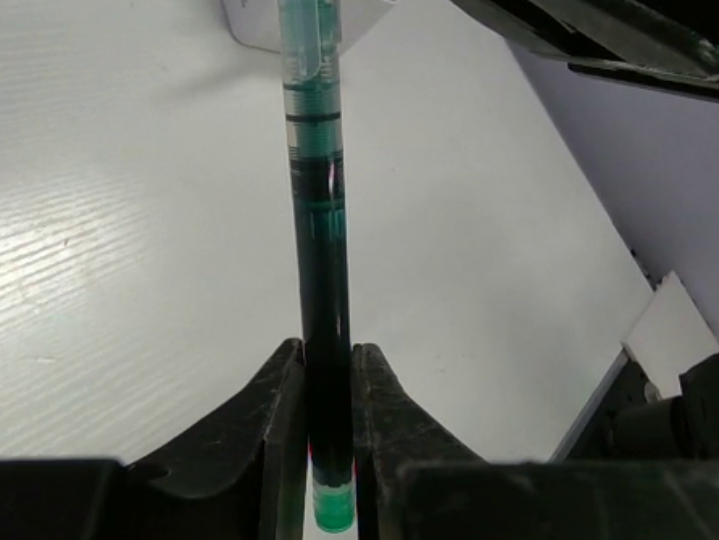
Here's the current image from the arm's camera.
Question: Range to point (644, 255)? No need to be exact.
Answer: 731 millimeters

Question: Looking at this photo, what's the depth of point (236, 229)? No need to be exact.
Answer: 355 millimeters

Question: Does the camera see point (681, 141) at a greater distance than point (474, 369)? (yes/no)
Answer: yes

